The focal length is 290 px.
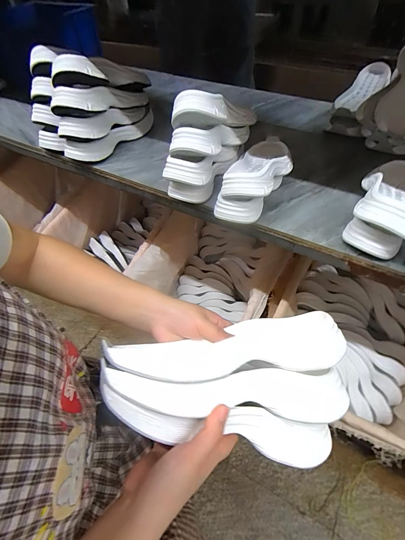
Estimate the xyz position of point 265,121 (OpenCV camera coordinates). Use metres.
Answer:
(0.192, -0.454, 0.883)

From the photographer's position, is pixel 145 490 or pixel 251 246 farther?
pixel 251 246

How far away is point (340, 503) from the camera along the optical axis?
1026 mm

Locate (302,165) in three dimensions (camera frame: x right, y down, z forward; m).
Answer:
(0.268, -0.281, 0.777)

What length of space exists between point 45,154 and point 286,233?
0.71m

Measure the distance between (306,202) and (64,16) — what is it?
1480 mm

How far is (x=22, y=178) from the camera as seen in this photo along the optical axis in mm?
1667

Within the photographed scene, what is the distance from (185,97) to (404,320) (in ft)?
3.43

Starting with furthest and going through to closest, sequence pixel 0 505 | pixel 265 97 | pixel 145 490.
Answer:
pixel 265 97
pixel 145 490
pixel 0 505

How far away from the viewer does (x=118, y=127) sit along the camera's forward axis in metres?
0.76

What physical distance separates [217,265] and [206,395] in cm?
110.3

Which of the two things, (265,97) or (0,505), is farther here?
(265,97)

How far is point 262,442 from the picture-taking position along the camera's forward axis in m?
0.31

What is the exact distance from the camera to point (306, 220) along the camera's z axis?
0.58 metres

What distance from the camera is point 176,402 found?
269 millimetres

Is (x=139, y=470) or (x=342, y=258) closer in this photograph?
(x=139, y=470)

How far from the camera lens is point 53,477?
0.22m

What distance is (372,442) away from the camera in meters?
0.75

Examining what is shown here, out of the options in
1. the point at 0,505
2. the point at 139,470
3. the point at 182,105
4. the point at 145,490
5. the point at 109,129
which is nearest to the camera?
the point at 0,505

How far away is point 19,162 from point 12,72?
0.70 meters

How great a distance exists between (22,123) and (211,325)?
98.8 centimetres

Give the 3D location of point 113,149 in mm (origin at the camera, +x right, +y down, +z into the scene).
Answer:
(-240, -325, 779)

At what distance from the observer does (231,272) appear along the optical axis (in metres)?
1.34
